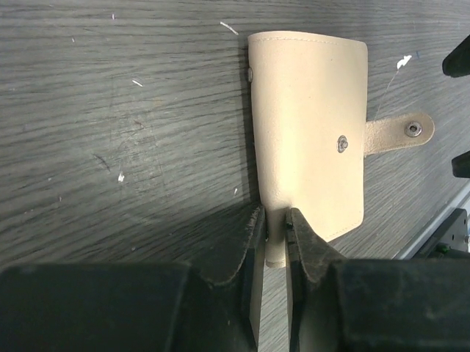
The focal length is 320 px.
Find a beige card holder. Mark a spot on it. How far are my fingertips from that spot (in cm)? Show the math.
Where the fingertips would meet: pixel (272, 216), depth ≈ 14.9 cm
Beige card holder: pixel (316, 137), depth ≈ 15.2 cm
Ahead = object depth - fingertip depth = 15.2 - 14.9 = 0.3 cm
Right of the fingertips ≈ 2.1 cm
Down from the fingertips ≈ -3.7 cm
Distance = √(ahead² + right² + down²) = √(0.3² + 2.1² + (-3.7)²) = 4.3 cm
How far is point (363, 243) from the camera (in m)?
0.223
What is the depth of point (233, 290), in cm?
6.1
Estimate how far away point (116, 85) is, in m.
0.105
